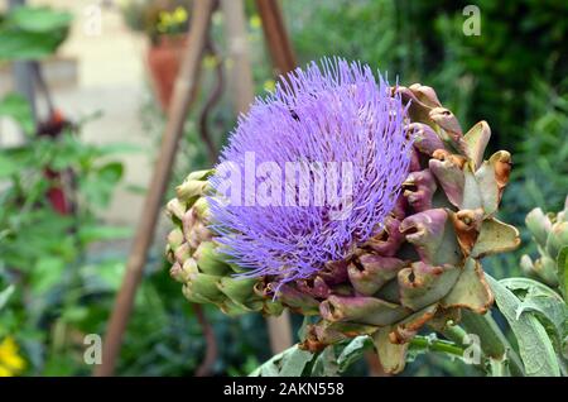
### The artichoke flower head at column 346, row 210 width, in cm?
14.5 cm

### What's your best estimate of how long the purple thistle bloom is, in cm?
10.8 cm

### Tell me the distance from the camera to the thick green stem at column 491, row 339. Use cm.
64.6 cm

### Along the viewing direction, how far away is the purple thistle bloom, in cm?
64.4 cm

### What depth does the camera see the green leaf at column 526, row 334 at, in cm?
61.9 cm

